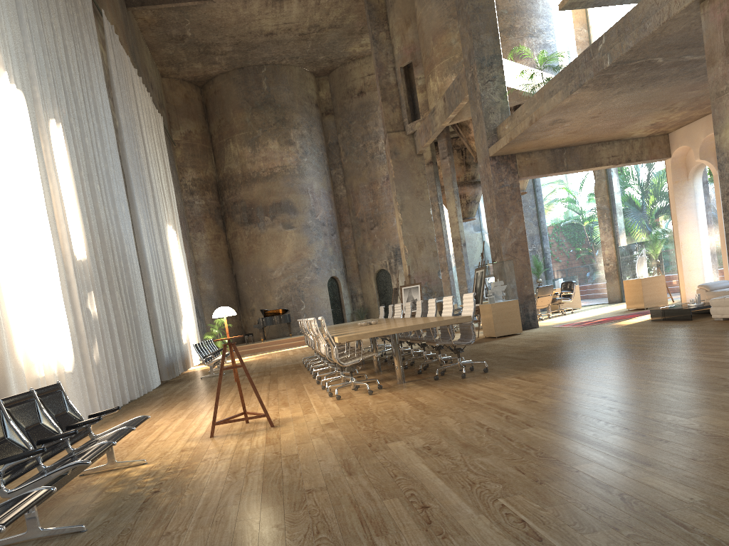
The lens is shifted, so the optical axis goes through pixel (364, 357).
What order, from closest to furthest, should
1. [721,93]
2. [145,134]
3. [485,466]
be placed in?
[485,466], [721,93], [145,134]

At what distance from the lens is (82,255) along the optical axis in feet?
30.8

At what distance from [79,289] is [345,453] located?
235 inches

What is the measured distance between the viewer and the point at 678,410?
4.36m

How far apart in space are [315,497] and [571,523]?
5.03 ft

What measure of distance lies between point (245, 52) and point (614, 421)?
24.3m

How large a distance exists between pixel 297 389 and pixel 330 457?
4754 millimetres

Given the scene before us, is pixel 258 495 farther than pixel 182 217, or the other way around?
pixel 182 217

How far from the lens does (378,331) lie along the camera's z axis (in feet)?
23.6

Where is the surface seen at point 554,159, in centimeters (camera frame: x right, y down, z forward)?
(420, -437, 1379)

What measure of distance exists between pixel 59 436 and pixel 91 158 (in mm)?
8387

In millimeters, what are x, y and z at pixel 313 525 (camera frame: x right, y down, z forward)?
(-258, 851, 3173)

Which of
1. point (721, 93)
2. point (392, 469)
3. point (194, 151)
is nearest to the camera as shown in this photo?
point (392, 469)

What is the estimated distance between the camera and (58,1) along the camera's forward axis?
1039cm

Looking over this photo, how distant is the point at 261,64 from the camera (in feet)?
84.3

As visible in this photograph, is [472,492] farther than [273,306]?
No

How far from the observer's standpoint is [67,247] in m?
8.64

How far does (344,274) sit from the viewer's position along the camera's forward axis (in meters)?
28.1

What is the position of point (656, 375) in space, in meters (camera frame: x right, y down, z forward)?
(2.71, 0.17, 5.82)

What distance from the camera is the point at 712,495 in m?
2.73

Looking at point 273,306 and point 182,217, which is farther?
point 273,306

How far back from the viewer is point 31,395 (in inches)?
184

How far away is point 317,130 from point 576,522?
27.0 metres
